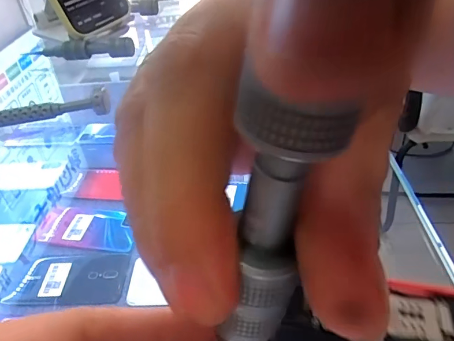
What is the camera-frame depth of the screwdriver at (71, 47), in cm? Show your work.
Edges: (22, 54), (135, 47)
Actual size across the line of sight ≈ 10.6 cm
Apparent size = √((135 - 22)² + (54 - 47)²) = 113 px
Focal length ≈ 380 px
Distance from the camera = focal length × actual size / apparent size = 380 × 10.6 / 113 = 35.6 cm
